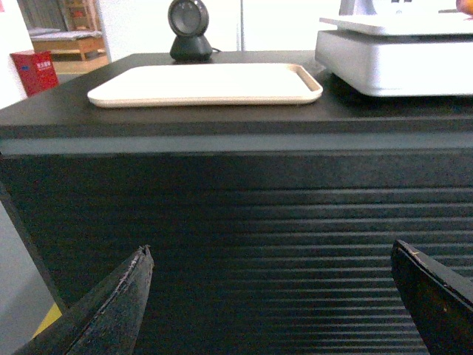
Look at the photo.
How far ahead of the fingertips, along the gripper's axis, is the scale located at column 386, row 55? around 26.3 cm
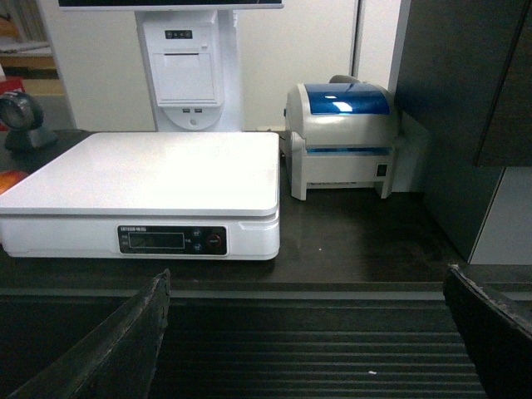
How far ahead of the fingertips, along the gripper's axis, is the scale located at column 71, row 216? around 25.9 cm
